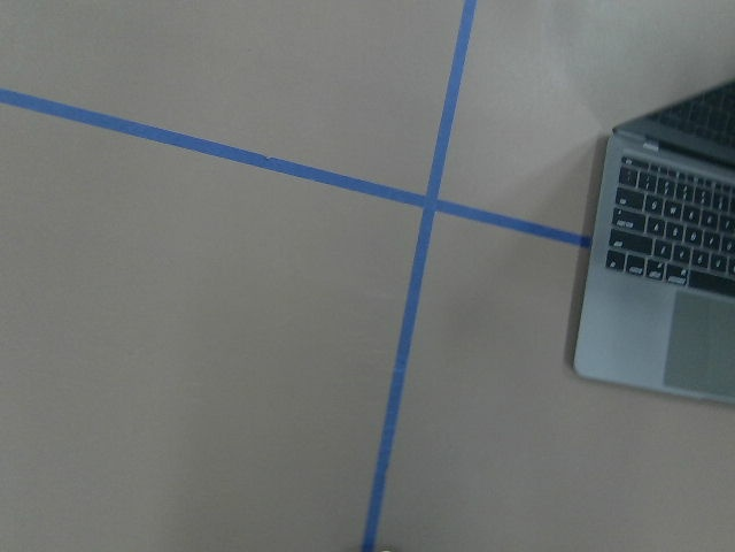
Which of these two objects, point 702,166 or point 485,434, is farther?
point 702,166

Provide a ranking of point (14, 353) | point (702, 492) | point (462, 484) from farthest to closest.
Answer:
point (702, 492) > point (462, 484) > point (14, 353)

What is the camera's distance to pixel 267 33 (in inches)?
16.34

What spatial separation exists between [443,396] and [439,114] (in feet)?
0.751

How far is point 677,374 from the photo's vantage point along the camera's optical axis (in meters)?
0.461

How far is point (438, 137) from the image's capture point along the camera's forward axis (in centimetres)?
43.7

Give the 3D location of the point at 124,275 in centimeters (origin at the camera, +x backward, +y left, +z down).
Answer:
(-38.6, 17.6, -0.2)

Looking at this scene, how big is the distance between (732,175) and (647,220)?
0.332 ft

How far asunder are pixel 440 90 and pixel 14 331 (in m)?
0.368

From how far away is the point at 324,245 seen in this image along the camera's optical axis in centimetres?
41.5

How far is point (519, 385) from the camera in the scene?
43.8cm

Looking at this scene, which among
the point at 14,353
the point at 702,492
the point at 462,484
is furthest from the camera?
the point at 702,492

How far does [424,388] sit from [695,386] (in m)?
0.245

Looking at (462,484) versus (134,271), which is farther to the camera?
(462,484)

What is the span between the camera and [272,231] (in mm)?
408

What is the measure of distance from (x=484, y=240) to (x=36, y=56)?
364 mm

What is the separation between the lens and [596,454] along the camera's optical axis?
448 millimetres

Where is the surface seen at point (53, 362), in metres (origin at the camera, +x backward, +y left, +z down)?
(-0.374, 0.221, 0.059)

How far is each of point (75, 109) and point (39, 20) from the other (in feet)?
0.230

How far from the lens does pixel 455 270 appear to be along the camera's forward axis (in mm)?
434

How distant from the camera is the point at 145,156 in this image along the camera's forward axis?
1.291ft

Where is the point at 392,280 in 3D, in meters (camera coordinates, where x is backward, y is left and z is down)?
(-0.423, -0.020, 0.001)

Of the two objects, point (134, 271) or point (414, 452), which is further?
point (414, 452)
